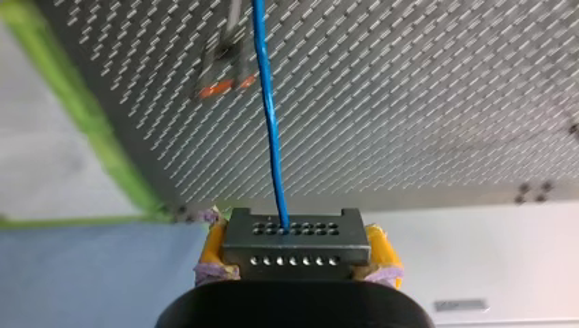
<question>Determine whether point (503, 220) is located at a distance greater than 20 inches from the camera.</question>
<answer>yes</answer>
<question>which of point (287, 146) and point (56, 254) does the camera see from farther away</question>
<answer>point (56, 254)</answer>
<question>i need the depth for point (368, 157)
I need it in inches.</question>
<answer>20.9</answer>
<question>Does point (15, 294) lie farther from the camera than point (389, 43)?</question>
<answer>yes</answer>
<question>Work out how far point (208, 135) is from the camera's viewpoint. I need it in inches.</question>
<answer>20.0</answer>
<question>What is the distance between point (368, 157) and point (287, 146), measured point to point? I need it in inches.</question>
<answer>4.2</answer>
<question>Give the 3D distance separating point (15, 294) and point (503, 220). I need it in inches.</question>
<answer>44.6</answer>
